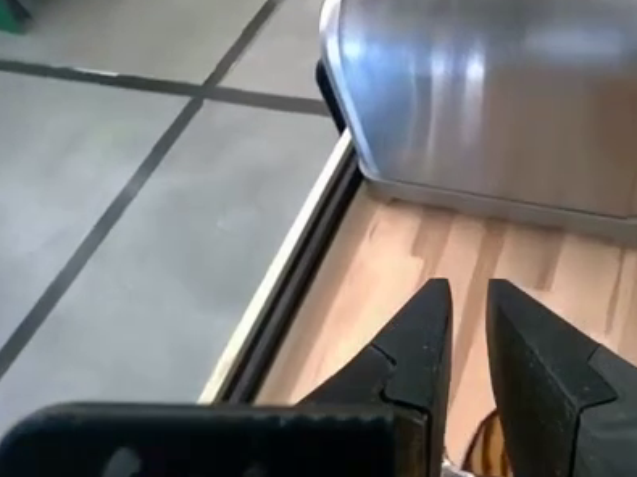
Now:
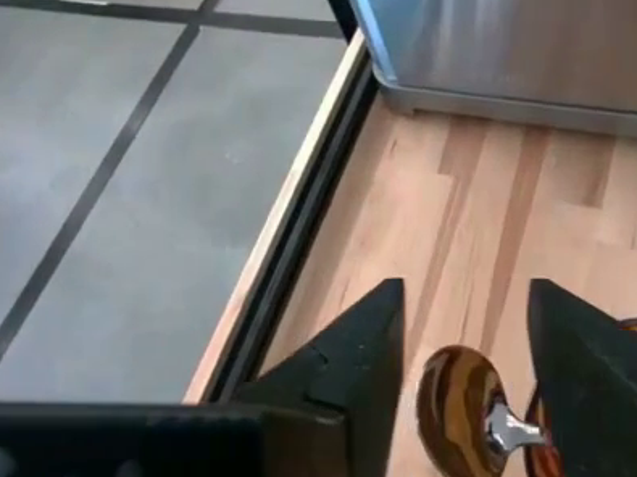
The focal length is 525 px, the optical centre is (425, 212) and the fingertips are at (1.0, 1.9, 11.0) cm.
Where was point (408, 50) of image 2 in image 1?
[392, 152]
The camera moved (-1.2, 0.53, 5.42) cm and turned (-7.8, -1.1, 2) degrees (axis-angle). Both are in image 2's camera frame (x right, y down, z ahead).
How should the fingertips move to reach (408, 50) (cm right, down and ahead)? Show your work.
Same point in image 1: (392, 152)
Lens distortion: small
Without the rotation = (392, 152) rotated by (7.8, 1.1, -2) degrees = (398, 79)
Parallax in y = 79 - 50 = 29 px
Pixels from centre = 79 - 212 = -133 px
Depth = (focal length · move down - pixels from centre · move ahead) / parallax = (525 · 0.53 - (-133) · 5.42) / 29 = (278.25 - (-720.86)) / 29 = 999.11 / 29 = 34.5 cm
Right of the camera = (x - centre x) · depth / focal length = (408 - 425) · 34.5 / 525 = -1.1 cm
Down from the camera = (y - centre y) · depth / focal length = (50 - 212) · 34.5 / 525 = -10.6 cm
From the fingertips = (right, down, depth) - fingertips = (-1.1, -10.6, 34.5) - (1.0, 1.9, 11.0) = (-2.1, -12.5, 23.5) cm
Between the fingers? no
